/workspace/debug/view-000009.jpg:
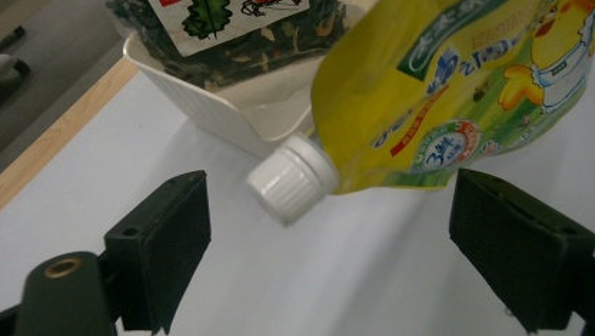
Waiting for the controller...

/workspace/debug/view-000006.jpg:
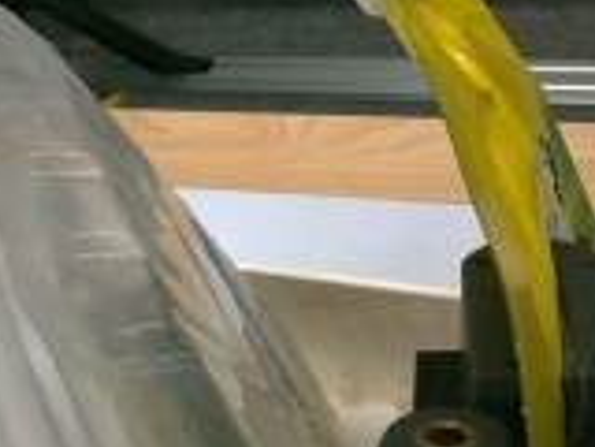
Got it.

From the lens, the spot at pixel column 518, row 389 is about 7.8 cm away.
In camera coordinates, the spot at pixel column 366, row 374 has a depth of 33.4 cm.
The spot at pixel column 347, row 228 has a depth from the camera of 41.0 cm.
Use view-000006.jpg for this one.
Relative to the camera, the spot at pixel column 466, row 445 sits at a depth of 7.0 cm.
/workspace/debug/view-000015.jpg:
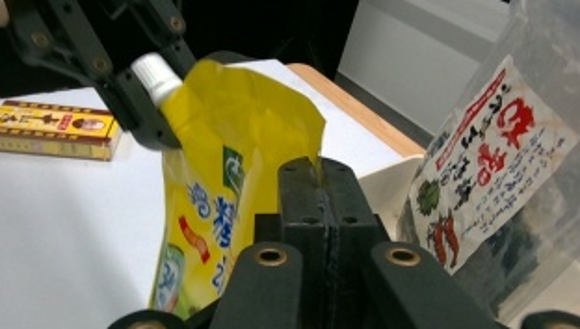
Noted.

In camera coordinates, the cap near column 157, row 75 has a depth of 17.3 cm.
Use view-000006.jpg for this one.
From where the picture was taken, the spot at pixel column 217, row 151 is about 50.1 cm away.
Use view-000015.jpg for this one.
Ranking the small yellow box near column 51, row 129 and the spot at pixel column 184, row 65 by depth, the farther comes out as the small yellow box near column 51, row 129.
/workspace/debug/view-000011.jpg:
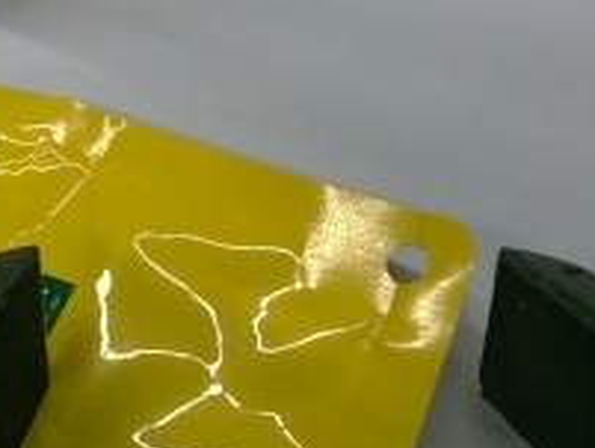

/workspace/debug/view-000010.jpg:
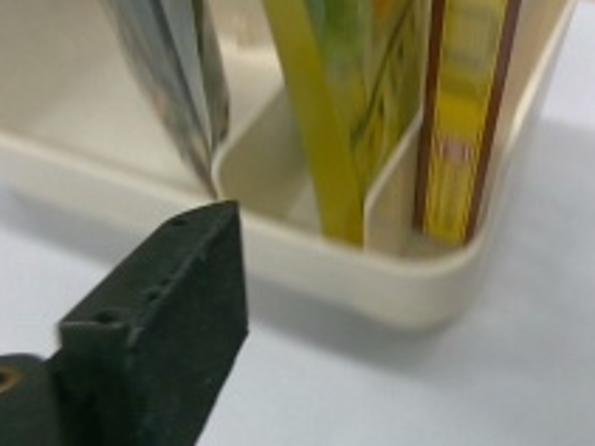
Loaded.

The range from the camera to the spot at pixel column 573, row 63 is 29.1 cm.
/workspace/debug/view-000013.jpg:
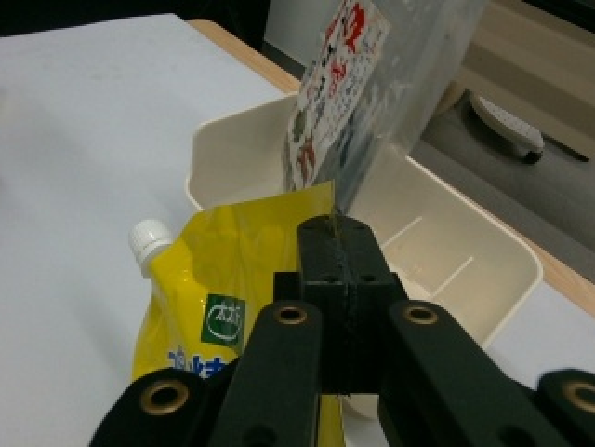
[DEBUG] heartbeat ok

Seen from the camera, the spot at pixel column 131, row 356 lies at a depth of 26.0 cm.
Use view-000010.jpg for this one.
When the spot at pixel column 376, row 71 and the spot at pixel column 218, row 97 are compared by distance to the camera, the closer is the spot at pixel column 376, row 71.
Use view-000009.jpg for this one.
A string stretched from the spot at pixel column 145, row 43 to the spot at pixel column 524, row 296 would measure 25.0 cm.
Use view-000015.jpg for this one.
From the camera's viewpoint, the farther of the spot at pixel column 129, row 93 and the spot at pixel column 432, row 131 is the spot at pixel column 432, row 131.
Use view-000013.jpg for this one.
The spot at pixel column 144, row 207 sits 34.4 cm from the camera.
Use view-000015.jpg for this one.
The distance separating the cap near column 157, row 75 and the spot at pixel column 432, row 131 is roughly 156.8 cm.
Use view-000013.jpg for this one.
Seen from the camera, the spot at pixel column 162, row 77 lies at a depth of 48.4 cm.
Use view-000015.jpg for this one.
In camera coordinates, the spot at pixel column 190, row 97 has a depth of 17.2 cm.
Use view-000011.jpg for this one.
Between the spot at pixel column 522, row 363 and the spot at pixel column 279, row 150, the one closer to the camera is the spot at pixel column 522, row 363.
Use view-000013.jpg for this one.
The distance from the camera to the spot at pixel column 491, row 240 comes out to 28.6 cm.
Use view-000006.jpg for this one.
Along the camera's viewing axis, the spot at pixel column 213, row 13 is 162.3 cm out.
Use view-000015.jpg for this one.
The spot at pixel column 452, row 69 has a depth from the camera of 145.8 cm.
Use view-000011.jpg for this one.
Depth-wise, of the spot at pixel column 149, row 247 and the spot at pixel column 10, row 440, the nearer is the spot at pixel column 10, row 440.
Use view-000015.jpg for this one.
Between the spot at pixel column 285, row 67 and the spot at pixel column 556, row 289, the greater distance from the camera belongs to the spot at pixel column 285, row 67.
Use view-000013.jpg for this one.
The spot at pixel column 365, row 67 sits 19.8 cm from the camera.
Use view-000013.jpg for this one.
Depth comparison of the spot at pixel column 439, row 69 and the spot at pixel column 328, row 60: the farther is the spot at pixel column 328, row 60.
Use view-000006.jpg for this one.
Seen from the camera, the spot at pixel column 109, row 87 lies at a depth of 159.8 cm.
